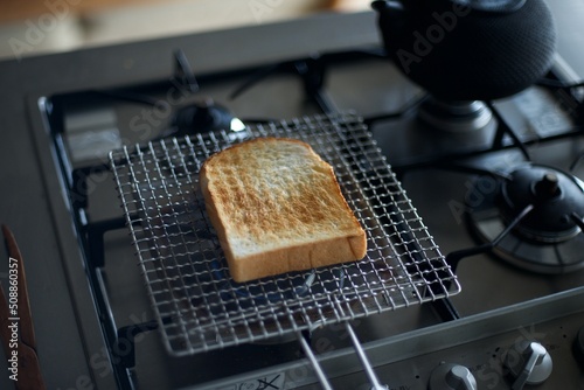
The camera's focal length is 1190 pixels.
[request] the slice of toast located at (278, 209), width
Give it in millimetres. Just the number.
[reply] 123
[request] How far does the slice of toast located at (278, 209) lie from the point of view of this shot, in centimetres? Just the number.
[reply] 96.7
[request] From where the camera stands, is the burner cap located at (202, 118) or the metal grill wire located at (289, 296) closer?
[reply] metal grill wire
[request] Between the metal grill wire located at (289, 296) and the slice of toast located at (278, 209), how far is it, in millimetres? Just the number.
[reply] 81
